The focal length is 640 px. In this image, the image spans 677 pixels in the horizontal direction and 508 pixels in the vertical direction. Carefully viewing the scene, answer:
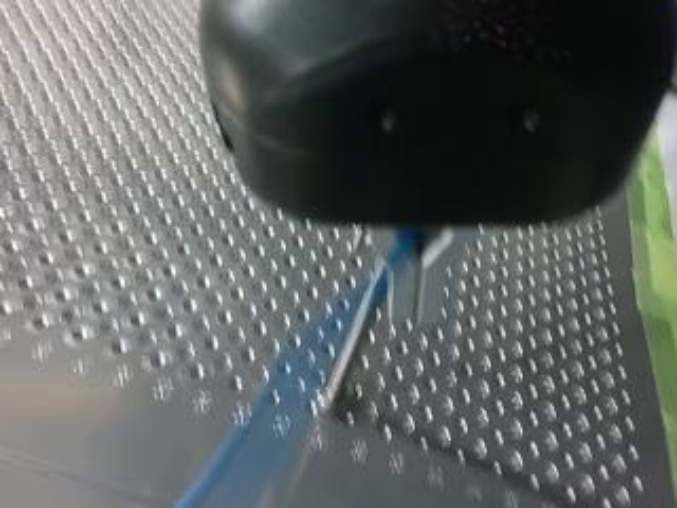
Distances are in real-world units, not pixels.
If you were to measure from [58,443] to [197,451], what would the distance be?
5.9cm

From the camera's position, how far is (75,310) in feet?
1.10

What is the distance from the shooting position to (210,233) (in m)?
0.40

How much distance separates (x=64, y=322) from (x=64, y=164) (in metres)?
0.13

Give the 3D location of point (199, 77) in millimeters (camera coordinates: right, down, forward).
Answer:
(-113, -145, 540)

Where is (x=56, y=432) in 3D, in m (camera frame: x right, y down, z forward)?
(-0.123, 0.078, 0.285)

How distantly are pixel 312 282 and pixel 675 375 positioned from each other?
244mm

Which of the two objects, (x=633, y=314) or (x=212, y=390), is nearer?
(x=212, y=390)

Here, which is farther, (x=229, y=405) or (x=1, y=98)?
(x=1, y=98)

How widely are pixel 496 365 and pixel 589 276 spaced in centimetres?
13.6

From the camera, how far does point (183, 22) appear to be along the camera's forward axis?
1.972ft

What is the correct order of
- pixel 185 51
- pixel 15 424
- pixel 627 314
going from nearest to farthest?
pixel 15 424 → pixel 627 314 → pixel 185 51

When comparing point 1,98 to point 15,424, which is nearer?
point 15,424

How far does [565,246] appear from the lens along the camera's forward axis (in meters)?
0.49

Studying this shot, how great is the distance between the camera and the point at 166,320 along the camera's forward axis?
0.34 metres

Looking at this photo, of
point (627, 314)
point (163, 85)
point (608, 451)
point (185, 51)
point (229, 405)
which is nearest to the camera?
point (229, 405)

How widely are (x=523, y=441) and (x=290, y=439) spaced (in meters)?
0.13

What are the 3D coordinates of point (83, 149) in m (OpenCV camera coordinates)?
(-0.166, -0.068, 0.433)

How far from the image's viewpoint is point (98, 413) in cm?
29.7

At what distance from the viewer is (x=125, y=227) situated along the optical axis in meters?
0.39

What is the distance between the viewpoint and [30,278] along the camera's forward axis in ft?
1.13

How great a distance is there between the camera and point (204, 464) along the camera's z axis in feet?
0.95

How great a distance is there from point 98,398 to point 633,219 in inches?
17.51
